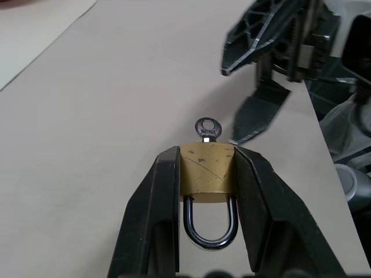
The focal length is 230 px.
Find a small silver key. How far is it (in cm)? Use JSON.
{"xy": [208, 129], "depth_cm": 11.3}
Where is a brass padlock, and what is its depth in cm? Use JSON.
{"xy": [207, 174], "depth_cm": 8.8}
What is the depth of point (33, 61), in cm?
28.6
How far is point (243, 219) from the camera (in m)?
0.082
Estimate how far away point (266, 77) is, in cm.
16.1
